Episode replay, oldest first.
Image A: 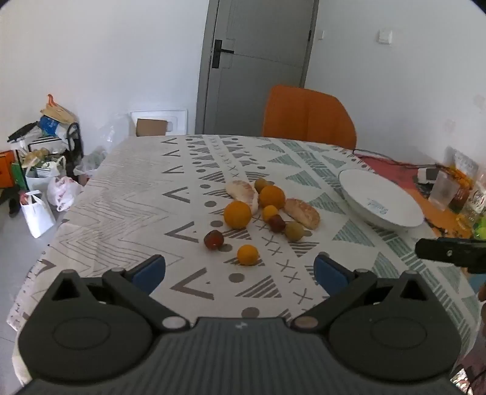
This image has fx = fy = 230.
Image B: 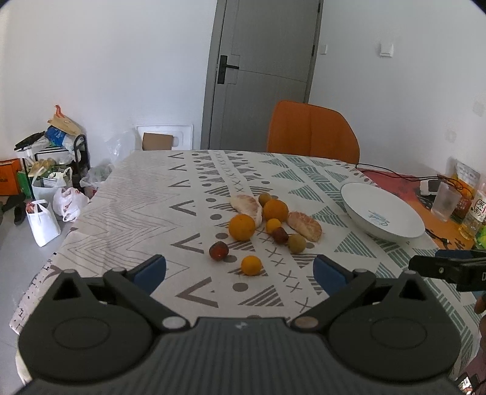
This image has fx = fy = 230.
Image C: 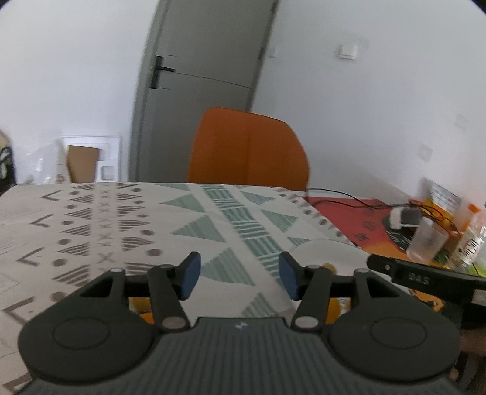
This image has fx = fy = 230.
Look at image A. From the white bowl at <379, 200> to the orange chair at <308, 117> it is 63.2cm.
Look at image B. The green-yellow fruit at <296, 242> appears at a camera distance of 31.1cm.
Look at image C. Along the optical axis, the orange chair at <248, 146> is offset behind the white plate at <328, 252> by 48.1cm.
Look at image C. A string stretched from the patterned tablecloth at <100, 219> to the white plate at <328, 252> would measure 35.5cm.
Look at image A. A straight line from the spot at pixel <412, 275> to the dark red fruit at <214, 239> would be 22.4cm long.
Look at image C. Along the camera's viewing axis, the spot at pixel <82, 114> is 117.8cm out.
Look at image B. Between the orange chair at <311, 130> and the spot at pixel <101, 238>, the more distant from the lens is the orange chair at <311, 130>.
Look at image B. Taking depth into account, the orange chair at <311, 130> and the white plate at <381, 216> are 64.3cm apart.
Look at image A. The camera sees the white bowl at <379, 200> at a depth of 43.6cm.
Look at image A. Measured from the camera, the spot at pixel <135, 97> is 148.8cm away.
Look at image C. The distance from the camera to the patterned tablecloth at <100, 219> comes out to 30.0cm.
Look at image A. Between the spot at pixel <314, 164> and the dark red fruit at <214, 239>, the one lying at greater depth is the spot at pixel <314, 164>.
